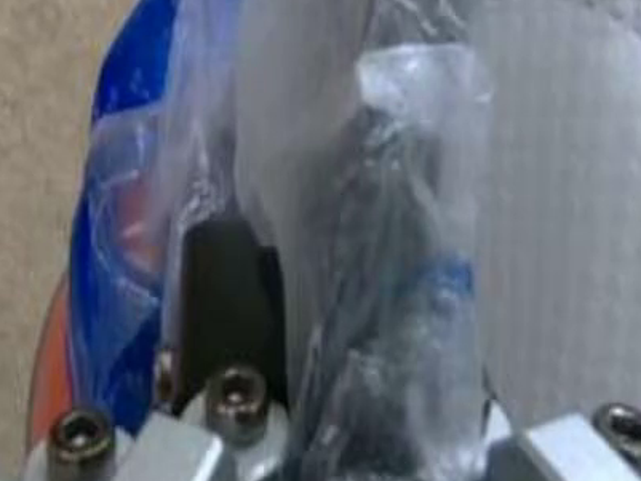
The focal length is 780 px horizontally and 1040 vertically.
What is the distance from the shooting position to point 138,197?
0.510 feet

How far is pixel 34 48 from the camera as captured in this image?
1.545 feet

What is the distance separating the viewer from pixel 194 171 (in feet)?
0.45

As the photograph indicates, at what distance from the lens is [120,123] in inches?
6.51

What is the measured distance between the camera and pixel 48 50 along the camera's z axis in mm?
476

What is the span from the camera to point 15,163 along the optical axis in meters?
0.45

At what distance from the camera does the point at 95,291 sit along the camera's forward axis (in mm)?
153

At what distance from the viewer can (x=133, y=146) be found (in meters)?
0.16
